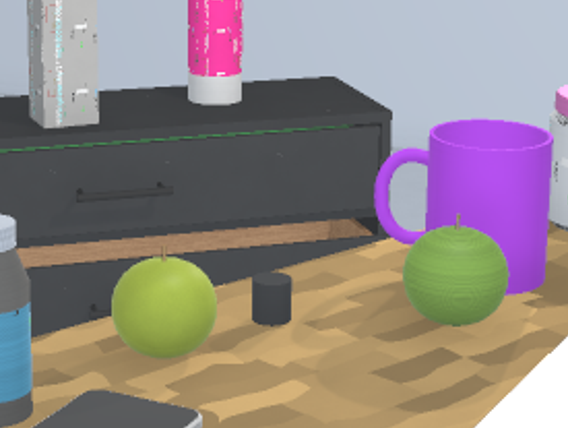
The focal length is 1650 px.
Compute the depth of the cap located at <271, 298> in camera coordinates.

41.9 in.

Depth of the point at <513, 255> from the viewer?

44.3 in.

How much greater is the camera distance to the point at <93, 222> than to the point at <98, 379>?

46.7 in.

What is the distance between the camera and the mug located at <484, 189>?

43.7 in.

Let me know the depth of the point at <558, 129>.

49.2 in.

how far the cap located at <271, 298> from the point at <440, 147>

6.4 in.

